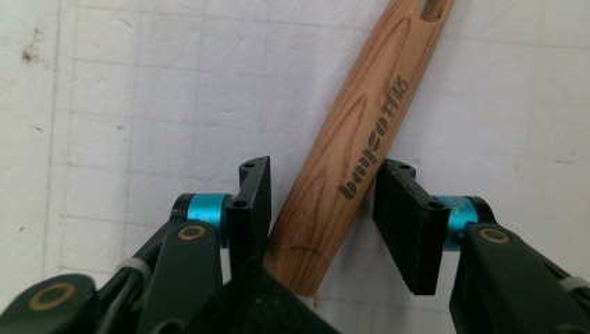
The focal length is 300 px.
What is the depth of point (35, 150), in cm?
11.2
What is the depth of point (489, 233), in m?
0.066
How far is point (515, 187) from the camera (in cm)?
10.6
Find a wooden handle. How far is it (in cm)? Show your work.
Pixel: (372, 103)
Endpoints: (324, 122), (386, 153)
Size in the image = √((386 − 324)² + (153 − 122)²) = 69 px
Physical size ≈ 2.1 cm
Depth = focal length × physical size ÷ size in the image = 300 × 2.1 ÷ 69 = 9.1 cm
